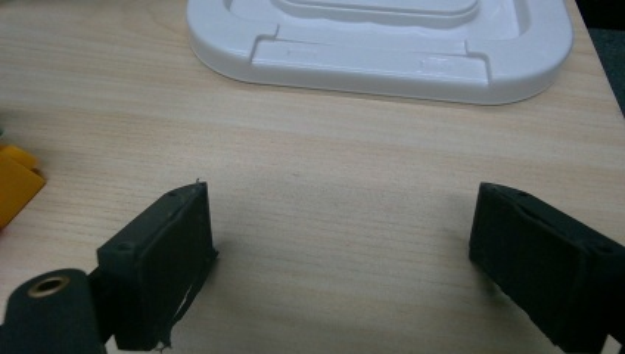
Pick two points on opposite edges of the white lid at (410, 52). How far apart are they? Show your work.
Actual size ≈ 15.0 cm
Opposite edges: (195, 52), (568, 52)
Apparent size = 568 − 195 = 373 px
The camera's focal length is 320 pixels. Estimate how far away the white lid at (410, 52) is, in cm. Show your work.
Distance = focal length × actual size / apparent size = 320 × 15.0 / 373 = 12.9 cm
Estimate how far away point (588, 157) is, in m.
0.12
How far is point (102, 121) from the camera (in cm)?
12.6
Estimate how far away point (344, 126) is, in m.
0.12
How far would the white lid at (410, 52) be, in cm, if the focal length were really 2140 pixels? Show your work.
Distance = focal length × actual size / apparent size = 2140 × 15.0 / 373 = 86.1 cm
